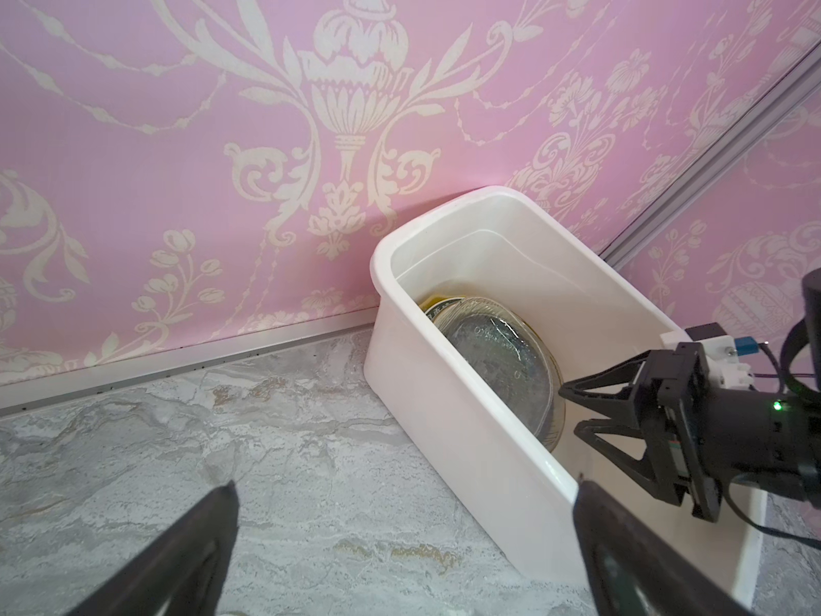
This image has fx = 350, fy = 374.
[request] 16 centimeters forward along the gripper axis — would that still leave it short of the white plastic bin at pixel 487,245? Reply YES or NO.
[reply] YES
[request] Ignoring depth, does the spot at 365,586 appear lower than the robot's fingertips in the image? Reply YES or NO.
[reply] YES
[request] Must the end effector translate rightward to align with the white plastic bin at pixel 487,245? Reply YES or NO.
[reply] YES
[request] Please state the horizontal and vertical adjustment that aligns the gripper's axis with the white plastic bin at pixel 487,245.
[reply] right by 10.6 centimeters; down by 4.6 centimeters
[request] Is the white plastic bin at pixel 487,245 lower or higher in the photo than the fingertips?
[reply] higher
